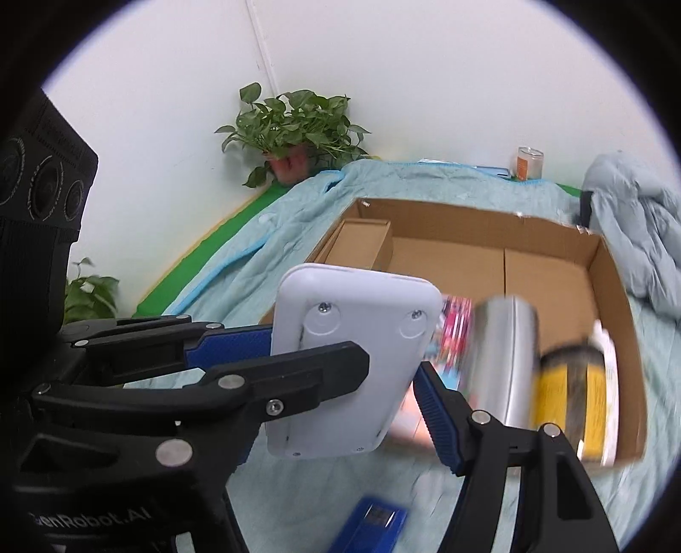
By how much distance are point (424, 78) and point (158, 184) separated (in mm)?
840

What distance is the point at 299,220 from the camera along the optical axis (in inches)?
22.09

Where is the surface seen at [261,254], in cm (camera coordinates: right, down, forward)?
(-15.9, -7.6, 48.7)

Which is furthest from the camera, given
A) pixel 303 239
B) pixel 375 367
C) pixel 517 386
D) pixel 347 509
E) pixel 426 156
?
pixel 426 156

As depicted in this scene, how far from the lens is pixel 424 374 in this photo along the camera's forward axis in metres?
0.099

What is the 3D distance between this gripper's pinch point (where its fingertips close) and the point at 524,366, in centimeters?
15.9

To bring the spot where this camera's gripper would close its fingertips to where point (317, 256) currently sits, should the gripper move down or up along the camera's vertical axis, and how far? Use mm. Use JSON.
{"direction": "up", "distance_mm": 89}

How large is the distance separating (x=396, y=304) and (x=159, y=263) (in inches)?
30.70

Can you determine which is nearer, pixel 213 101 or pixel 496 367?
pixel 496 367

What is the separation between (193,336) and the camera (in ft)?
0.282

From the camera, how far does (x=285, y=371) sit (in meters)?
0.070

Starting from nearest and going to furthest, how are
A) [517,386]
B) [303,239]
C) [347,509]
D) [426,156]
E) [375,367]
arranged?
[375,367] < [517,386] < [347,509] < [303,239] < [426,156]

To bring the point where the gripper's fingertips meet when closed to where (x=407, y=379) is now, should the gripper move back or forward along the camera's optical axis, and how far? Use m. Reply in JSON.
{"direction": "back", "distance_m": 0.023}

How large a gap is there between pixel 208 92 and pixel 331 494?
1002 mm

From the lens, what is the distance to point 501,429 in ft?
0.205

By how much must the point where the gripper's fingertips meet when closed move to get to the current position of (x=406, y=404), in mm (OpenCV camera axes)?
(45, 45, 47)

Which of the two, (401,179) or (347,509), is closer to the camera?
(347,509)

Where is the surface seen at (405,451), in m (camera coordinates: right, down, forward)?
(0.059, 0.149, 0.211)

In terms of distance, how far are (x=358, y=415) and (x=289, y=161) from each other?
2.802 ft

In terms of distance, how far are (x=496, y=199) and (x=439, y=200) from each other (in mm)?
151

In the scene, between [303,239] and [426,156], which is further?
[426,156]

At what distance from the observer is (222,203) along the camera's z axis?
787 millimetres

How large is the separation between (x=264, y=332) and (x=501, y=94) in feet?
2.873

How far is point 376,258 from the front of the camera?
35.4cm

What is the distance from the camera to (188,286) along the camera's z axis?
1.497 ft

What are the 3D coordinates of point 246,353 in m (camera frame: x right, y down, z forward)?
(-0.037, 0.023, 0.094)

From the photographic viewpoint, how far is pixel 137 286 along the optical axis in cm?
57.1
